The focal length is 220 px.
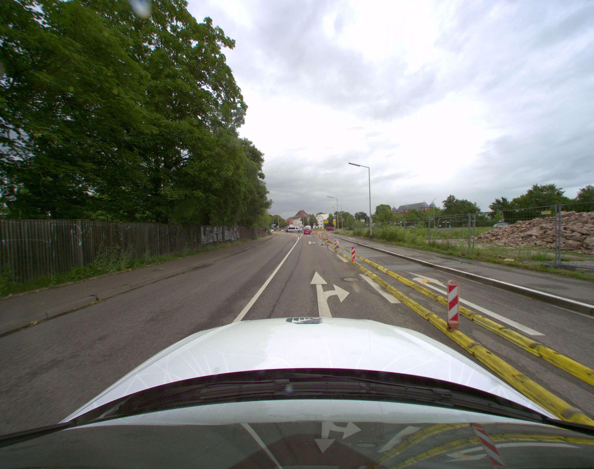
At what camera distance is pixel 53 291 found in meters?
5.49

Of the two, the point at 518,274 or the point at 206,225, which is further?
the point at 206,225

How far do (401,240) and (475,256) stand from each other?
302 inches

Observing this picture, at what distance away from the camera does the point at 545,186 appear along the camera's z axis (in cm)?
6926

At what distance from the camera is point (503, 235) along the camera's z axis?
17.2m

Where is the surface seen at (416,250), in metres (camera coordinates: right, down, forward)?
(6.47, 0.98, 12.42)

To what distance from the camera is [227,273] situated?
768 centimetres

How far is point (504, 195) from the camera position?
77425 millimetres

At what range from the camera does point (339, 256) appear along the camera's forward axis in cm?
1195

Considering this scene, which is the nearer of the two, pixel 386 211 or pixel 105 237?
pixel 105 237

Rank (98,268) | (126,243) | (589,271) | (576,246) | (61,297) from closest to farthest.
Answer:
1. (61,297)
2. (589,271)
3. (98,268)
4. (126,243)
5. (576,246)

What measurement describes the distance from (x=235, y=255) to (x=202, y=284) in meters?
6.81

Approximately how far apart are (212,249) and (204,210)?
320cm

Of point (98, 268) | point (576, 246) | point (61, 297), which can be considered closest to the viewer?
point (61, 297)

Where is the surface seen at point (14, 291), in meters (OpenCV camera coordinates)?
(-6.94, 1.39, 5.38)

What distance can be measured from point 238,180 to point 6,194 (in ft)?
31.0

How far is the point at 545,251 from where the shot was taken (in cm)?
1040

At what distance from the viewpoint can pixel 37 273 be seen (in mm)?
6189

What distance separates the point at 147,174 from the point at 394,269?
35.3ft

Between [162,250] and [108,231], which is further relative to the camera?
[162,250]

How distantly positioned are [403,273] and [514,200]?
99039mm

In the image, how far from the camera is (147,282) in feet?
21.9

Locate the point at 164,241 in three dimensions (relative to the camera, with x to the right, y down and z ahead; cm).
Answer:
(-757, 45, 1230)
